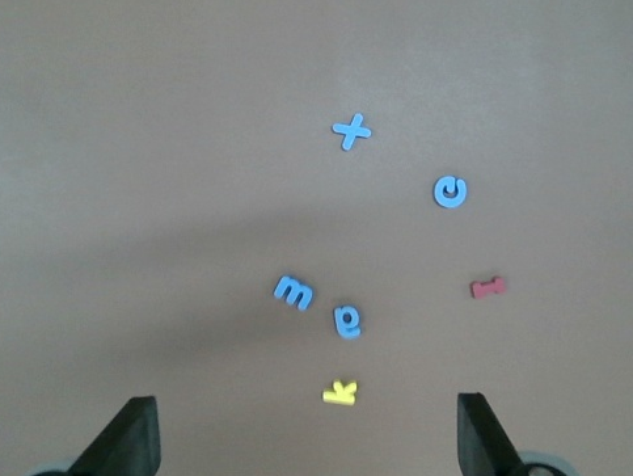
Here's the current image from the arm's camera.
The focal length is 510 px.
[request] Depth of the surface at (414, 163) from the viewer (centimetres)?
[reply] 50.5 cm
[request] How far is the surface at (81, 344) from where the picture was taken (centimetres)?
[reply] 55.2 cm
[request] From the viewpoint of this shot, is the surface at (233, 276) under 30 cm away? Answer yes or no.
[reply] no
